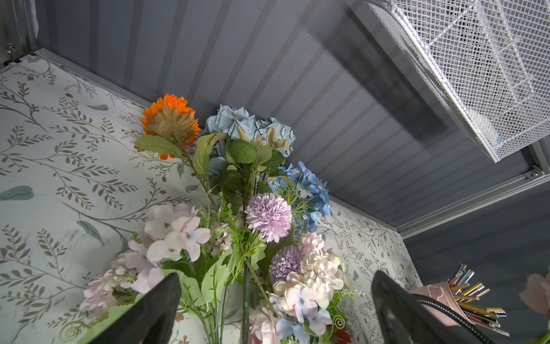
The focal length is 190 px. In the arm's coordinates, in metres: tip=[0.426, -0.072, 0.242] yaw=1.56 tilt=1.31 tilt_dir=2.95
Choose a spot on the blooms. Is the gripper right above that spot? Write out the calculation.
Blooms: pixel (268, 215)
Going straight down, the gripper lands at: (163, 341)
Gap right in the picture ≈ 0.055 m
Gap up in the picture ≈ 0.108 m
Picture right, in the arm's axes = (cos(yaw), sin(yaw)) = (cos(1.56), sin(1.56)) = (0.011, 1.000)
Picture up, in the arm's axes = (-sin(yaw), cos(yaw)) = (-1.000, 0.011)
Move = gap right × picture right + gap up × picture up = 0.055 × (0.011, 1.000) + 0.108 × (-1.000, 0.011) = (-0.107, 0.056) m
New position = tip + move = (0.426, -0.072) + (-0.107, 0.056) = (0.319, -0.016) m
Distance to move = √((-0.107)² + 0.056²) = 0.121 m
Lined up (within 0.02 m)? 0.121 ≥ 0.02, so no
